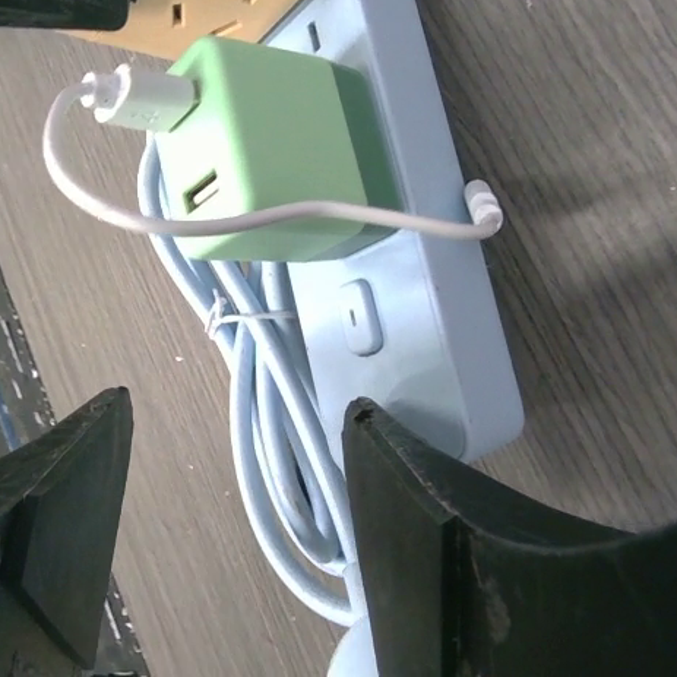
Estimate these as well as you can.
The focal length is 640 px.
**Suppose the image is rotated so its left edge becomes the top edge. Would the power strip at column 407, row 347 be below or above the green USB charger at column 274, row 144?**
Below

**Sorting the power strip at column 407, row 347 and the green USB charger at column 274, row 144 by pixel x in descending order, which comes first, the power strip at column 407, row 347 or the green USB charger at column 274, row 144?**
The power strip

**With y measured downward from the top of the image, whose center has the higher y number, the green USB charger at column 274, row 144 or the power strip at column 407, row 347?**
The power strip

